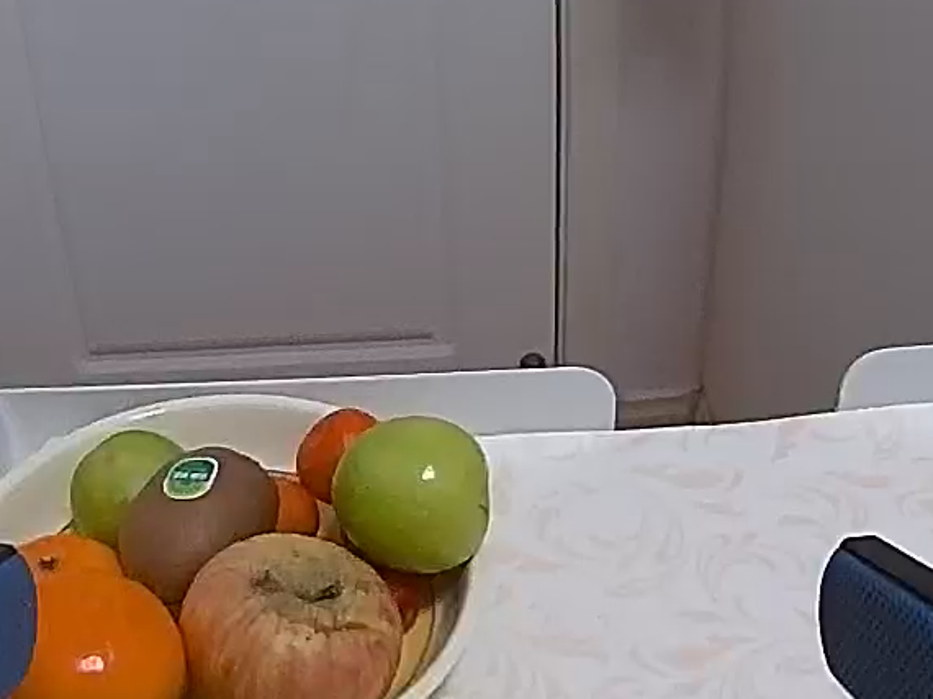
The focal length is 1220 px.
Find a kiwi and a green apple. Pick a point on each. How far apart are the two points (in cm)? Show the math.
Kiwi: pixel (211, 496), depth ≈ 41.0 cm
Green apple: pixel (411, 488), depth ≈ 40.6 cm
Difference in the image plane ≈ 6.9 cm
Depth difference = 41.0 − 40.6 = 0.4 cm
Straight-line distance = √(difference in the image plane² + depth difference²) = √(6.9² + 0.4²) = 6.9 cm
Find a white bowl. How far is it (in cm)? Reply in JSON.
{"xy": [30, 503], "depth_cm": 46.6}
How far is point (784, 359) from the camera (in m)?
1.22
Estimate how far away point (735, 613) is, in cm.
43.9
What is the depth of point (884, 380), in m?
0.52
